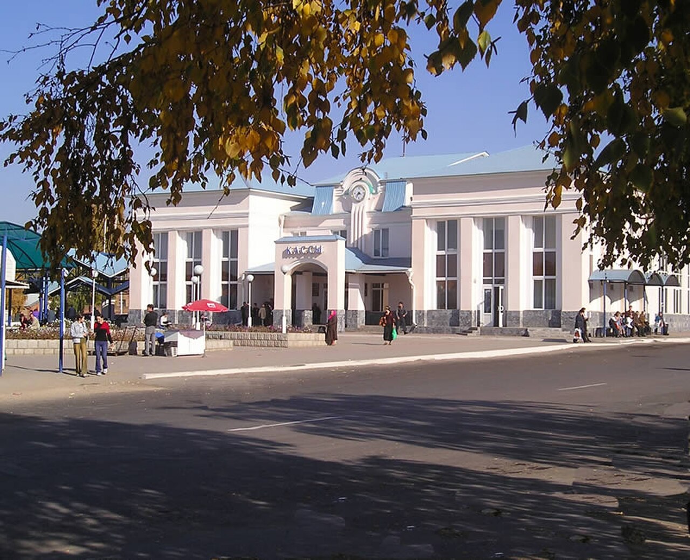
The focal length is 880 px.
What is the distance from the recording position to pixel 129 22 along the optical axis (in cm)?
701

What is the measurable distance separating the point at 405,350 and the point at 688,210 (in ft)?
85.0

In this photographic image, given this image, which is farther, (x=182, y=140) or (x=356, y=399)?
(x=356, y=399)

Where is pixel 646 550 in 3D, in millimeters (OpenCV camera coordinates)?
(2293, 2059, 6711)

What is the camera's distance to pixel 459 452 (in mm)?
11227

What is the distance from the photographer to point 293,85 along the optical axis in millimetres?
6180

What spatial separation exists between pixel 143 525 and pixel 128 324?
55475mm

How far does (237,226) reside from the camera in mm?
59844

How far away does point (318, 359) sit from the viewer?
2894cm

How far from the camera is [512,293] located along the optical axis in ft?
166

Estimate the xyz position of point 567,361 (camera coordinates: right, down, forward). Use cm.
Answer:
(748, 274, 2961)

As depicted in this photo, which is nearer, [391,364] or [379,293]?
[391,364]

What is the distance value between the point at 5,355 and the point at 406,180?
1413 inches

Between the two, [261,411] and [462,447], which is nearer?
[462,447]

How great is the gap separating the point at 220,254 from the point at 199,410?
46.1 meters

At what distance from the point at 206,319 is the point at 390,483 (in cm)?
5070

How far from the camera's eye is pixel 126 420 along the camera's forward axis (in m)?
14.0

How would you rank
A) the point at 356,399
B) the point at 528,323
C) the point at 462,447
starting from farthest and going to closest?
1. the point at 528,323
2. the point at 356,399
3. the point at 462,447

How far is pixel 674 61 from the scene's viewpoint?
7.61m

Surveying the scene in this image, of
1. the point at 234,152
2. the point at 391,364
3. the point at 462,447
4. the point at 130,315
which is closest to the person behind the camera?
the point at 234,152

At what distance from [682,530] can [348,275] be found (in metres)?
48.9

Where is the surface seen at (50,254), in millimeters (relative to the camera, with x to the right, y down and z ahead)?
(-2301, -200, 6895)

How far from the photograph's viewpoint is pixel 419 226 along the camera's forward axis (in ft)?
177
